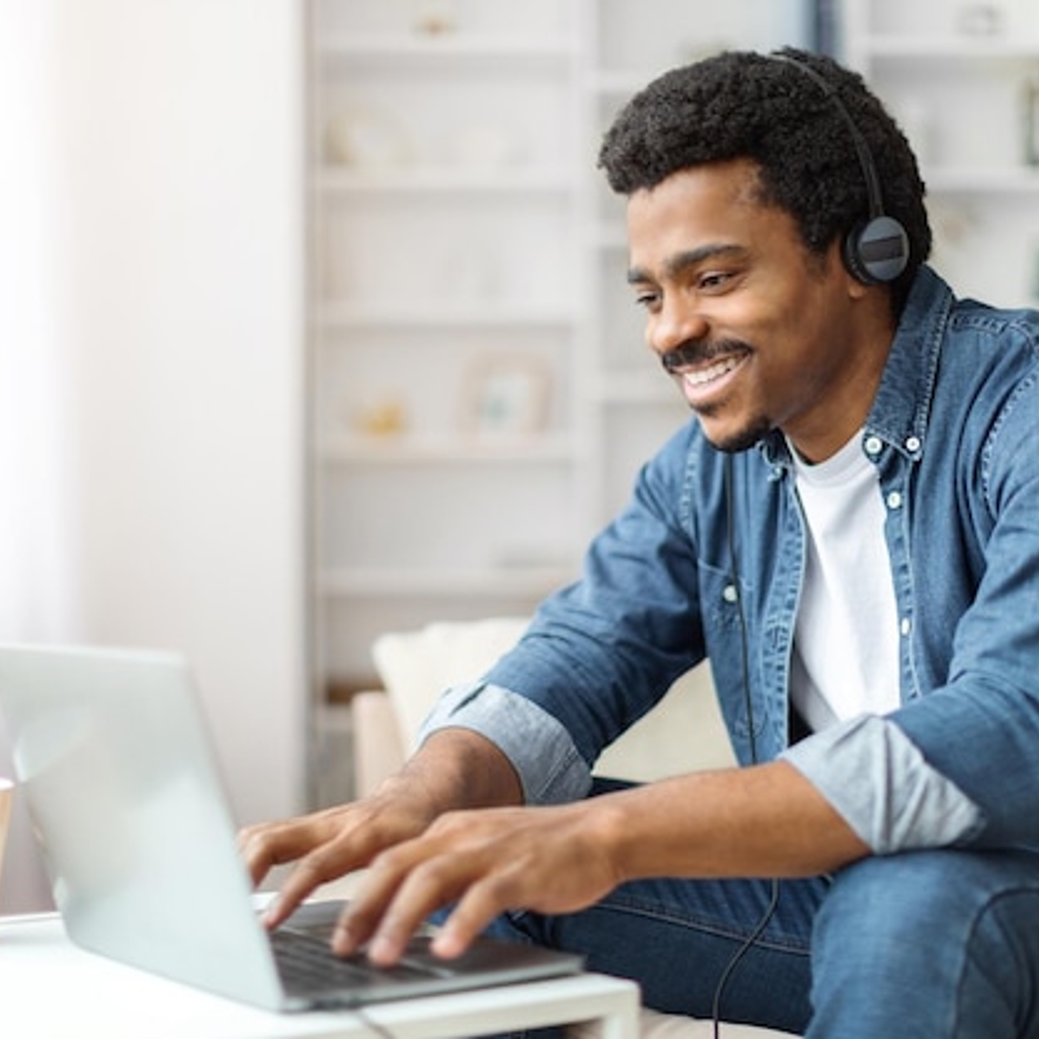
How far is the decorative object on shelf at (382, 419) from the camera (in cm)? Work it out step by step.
Edge pixels: (351, 416), (407, 416)
True size ≈ 10.9 cm
Size in pixels = 407 - 351 = 56 px
Focal length ≈ 2090 px
Distance from the camera = focal length · true size / size in pixels = 2090 · 10.9 / 56 = 406.8 cm
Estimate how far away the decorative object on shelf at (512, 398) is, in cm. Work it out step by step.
Edge pixels: (463, 393), (552, 393)
True size ≈ 17.3 cm
Size in pixels = 552 - 463 = 89 px
Distance from the camera = focal length · true size / size in pixels = 2090 · 17.3 / 89 = 406.3 cm
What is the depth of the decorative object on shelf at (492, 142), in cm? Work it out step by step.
Edge pixels: (448, 145), (526, 145)
True size ≈ 15.2 cm
Size in pixels = 526 - 448 = 78 px
Distance from the camera = focal length · true size / size in pixels = 2090 · 15.2 / 78 = 407.3 cm
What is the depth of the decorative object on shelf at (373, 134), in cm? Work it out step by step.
Edge pixels: (324, 139), (410, 139)
True size ≈ 16.5 cm
Size in pixels = 410 - 324 = 86 px
Distance from the camera = focal length · true size / size in pixels = 2090 · 16.5 / 86 = 401.0 cm
